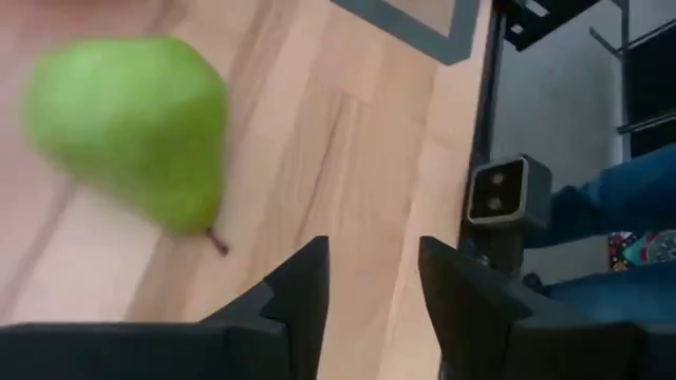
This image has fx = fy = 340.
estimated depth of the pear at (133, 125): 12.2cm.
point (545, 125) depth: 157.6cm.
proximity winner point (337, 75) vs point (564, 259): Point (337, 75).
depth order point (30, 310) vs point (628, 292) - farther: Point (628, 292).
